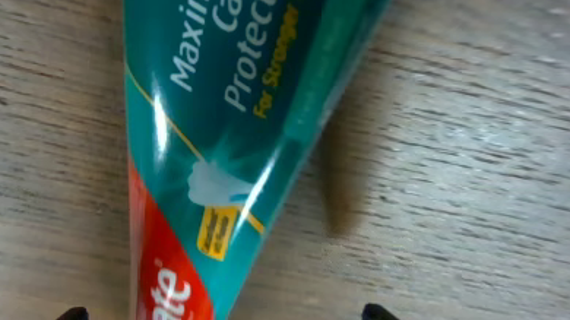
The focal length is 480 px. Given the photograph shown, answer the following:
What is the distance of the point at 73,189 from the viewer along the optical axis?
0.293 ft

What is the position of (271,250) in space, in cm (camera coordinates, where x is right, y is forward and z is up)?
(-0.3, 10.4, -2.0)

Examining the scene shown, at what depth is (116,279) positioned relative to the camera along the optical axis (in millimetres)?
115

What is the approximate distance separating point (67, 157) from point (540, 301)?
4.35 inches

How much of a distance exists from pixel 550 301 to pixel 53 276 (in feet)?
0.396

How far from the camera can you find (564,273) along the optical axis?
0.109 meters

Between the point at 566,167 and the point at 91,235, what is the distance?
0.092 m

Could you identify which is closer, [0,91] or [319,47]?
[319,47]

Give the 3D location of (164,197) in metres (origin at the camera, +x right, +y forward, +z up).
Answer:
(-0.017, 0.066, -0.005)

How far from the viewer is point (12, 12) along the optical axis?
62mm

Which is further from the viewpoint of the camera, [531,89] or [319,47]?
[531,89]

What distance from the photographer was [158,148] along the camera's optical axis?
0.201 ft

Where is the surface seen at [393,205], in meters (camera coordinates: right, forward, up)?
(0.020, 0.092, -0.009)

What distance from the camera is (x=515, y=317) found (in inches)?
4.91

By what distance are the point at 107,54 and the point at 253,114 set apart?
0.088ft

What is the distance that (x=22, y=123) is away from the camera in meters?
0.077

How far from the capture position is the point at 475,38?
66 mm

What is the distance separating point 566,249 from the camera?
0.102m

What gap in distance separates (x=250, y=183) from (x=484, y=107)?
38 mm

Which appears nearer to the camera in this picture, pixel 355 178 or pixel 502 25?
pixel 502 25
